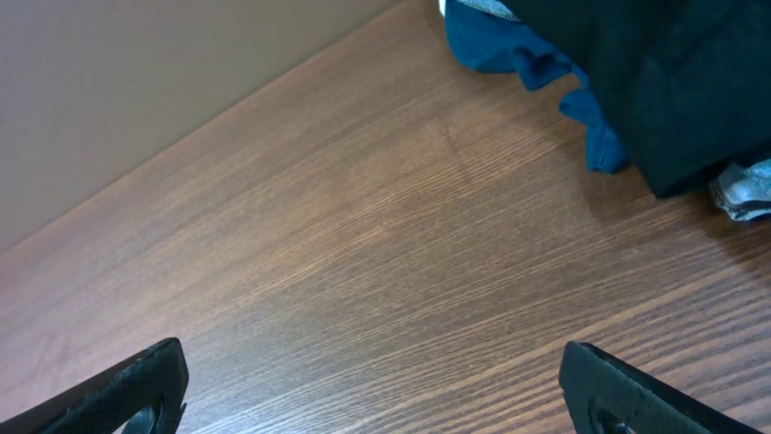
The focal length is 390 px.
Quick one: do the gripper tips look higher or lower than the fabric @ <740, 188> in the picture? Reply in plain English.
The gripper tips are lower in the picture.
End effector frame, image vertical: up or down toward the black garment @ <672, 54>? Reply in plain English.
Head up to aim at the black garment.
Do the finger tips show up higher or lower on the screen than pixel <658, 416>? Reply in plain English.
The finger tips are higher in the 2D image.
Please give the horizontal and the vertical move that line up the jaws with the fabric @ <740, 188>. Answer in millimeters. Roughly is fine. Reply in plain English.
165 millimeters right and 8 millimeters up, then it's aligned.
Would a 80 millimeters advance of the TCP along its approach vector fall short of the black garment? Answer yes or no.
yes
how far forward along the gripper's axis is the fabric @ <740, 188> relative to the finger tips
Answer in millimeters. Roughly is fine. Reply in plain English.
About 98 millimeters.
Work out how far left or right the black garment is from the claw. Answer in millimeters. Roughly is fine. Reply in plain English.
About 142 millimeters right, I think.
